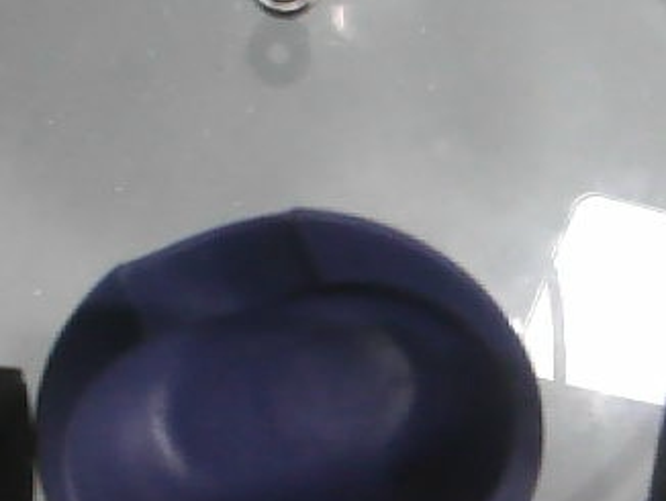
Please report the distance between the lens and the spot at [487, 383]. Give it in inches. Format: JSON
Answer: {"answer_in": 4.9}
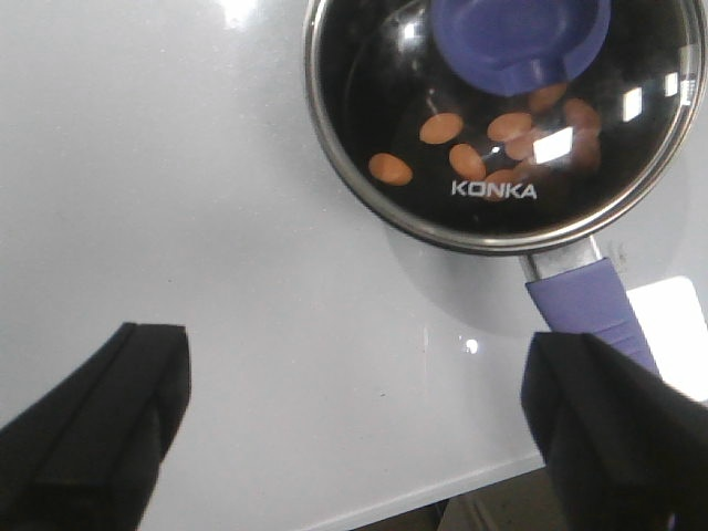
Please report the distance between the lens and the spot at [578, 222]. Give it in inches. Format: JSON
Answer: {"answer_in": 9.1}
